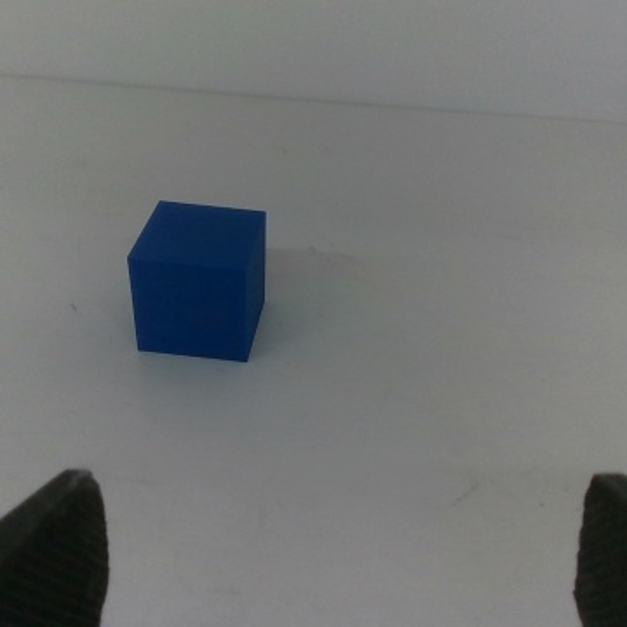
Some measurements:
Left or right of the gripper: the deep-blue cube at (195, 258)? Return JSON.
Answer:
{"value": "left"}
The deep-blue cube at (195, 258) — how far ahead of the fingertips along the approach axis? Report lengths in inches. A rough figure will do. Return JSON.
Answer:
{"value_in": 9}
